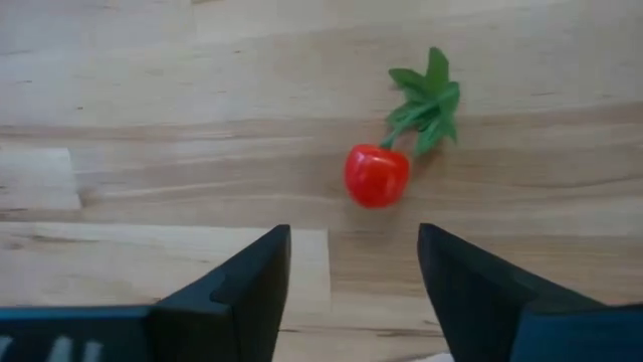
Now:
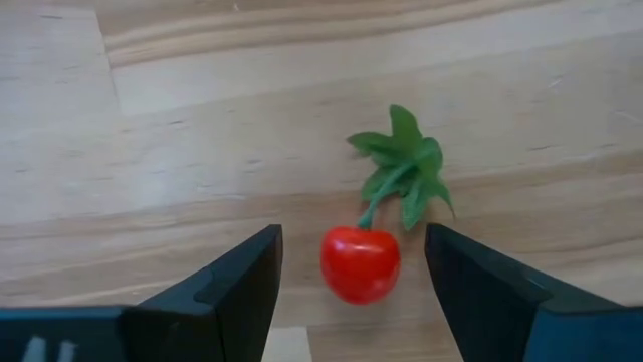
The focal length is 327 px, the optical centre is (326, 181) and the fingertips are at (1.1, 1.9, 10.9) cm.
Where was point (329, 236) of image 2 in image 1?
[354, 151]
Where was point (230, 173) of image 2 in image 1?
[281, 97]
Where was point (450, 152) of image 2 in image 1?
[468, 91]
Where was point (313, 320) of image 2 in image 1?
[334, 225]
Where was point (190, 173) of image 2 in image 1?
[249, 96]
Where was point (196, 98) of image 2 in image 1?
[260, 31]
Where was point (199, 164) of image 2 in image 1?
[257, 88]
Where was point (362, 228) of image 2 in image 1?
[384, 148]
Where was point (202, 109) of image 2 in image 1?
[264, 41]
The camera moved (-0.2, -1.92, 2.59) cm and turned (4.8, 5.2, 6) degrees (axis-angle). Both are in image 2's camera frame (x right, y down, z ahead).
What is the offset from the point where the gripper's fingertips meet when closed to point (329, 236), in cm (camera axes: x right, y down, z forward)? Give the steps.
Match in image 1: (354, 151)
Lens distortion: small
Without the rotation = (354, 151) rotated by (-4.8, -5.2, -6) degrees = (322, 177)
Parallax in y = 177 - 236 = -59 px
Pixels from centre = 177 - 181 = -4 px
Depth = (focal length · move down - pixels from centre · move ahead) / parallax = (327 · (-1.92) - (-4) · 2.59) / (-59) = (-627.84 - (-10.36)) / (-59) = -617.48 / (-59) = 10.5 cm
Right of the camera = (x - centre x) · depth / focal length = (329 - 326) · 10.5 / 327 = 0.1 cm
Down from the camera = (y - centre y) · depth / focal length = (236 - 181) · 10.5 / 327 = 1.8 cm
Offset = (right, down, depth) - fingertips = (0.1, 1.8, 10.5) - (1.1, 1.9, 10.9) = (-1.0, -0.1, -0.4) cm
Between the fingers? yes
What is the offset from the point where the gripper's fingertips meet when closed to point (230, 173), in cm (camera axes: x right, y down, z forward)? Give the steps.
Match in image 1: (281, 97)
Lens distortion: small
Without the rotation = (281, 97) rotated by (-4.8, -5.2, -6) degrees = (244, 131)
Parallax in y = 131 - 173 = -42 px
Pixels from centre = 131 - 181 = -50 px
Depth = (focal length · move down - pixels from centre · move ahead) / parallax = (327 · (-1.92) - (-50) · 2.59) / (-42) = (-627.84 - (-129.5)) / (-42) = -498.34 / (-42) = 11.9 cm
Right of the camera = (x - centre x) · depth / focal length = (230 - 326) · 11.9 / 327 = -3.5 cm
Down from the camera = (y - centre y) · depth / focal length = (173 - 181) · 11.9 / 327 = -0.3 cm
Offset = (right, down, depth) - fingertips = (-3.5, -0.3, 11.9) - (1.1, 1.9, 10.9) = (-4.6, -2.2, 1.0) cm
Between the fingers? no
